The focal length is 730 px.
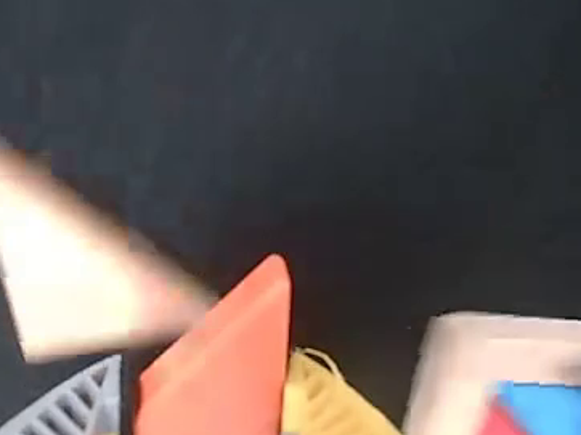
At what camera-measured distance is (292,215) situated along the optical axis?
12.9 cm

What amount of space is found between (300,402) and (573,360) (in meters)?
0.059

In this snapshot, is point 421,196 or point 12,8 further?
point 421,196

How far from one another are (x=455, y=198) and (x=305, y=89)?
3.3cm

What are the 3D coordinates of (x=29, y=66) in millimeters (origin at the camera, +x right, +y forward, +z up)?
(-40, 111, 24)

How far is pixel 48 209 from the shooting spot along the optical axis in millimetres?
121

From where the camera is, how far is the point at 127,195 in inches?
4.81

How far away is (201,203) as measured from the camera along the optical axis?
12.5 centimetres

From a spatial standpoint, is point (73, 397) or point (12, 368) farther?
point (12, 368)

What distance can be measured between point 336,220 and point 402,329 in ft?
0.087

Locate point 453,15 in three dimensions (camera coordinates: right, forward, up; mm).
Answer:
(24, 119, 31)

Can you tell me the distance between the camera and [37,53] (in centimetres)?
11.1

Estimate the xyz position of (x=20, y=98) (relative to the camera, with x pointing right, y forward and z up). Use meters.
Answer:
(-0.043, 0.113, 0.019)

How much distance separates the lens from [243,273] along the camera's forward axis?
13.1 cm

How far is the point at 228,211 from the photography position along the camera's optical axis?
0.414ft

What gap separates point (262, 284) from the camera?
115 mm

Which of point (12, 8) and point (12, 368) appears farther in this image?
point (12, 368)

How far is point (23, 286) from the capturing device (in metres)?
0.126

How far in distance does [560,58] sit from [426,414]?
0.069 meters
